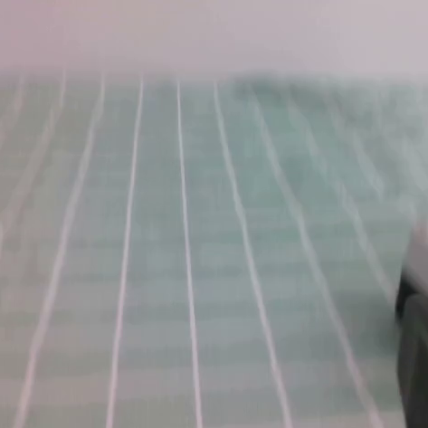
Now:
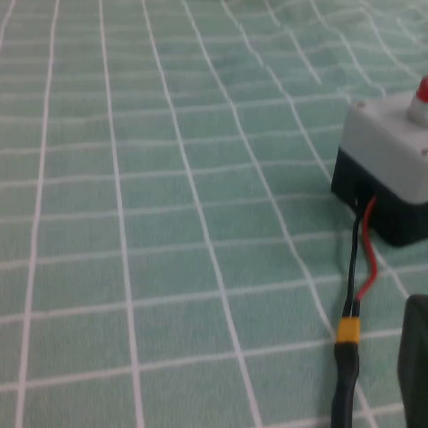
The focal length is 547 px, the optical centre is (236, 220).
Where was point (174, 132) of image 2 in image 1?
[244, 250]
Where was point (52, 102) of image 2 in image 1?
[135, 221]
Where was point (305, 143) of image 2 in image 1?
[369, 264]
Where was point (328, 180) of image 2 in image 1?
[394, 303]
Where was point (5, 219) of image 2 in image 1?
[91, 332]
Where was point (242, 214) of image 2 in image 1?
[309, 334]
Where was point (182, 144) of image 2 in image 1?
[251, 262]
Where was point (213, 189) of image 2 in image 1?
[281, 308]
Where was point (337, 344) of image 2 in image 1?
out of view
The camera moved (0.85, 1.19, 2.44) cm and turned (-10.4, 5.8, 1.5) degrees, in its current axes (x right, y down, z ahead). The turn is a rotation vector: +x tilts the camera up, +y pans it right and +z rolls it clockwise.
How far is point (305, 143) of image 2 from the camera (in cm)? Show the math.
Match in image 1: (369, 264)
Lens distortion: small
Corrected for the turn = (369, 264) rotated by (10.4, -5.8, -1.5) degrees = (311, 162)
Shift in y = 162 - 143 = 19 px
Pixels from centre = 162 - 220 = -58 px
Depth = (focal length * move down - pixels from centre * move ahead) / shift = (547 * 1.19 - (-58) * 2.44) / 19 = (650.93 - (-141.52)) / 19 = 792.45 / 19 = 41.7 cm
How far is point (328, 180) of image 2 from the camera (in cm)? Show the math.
Match in image 1: (394, 303)
Lens distortion: small
Corrected for the turn = (394, 303) rotated by (10.4, -5.8, -1.5) degrees = (335, 199)
Shift in y = 199 - 180 = 19 px
Pixels from centre = 199 - 220 = -21 px
Depth = (focal length * move down - pixels from centre * move ahead) / shift = (547 * 1.19 - (-21) * 2.44) / 19 = (650.93 - (-51.24)) / 19 = 702.17 / 19 = 37.0 cm
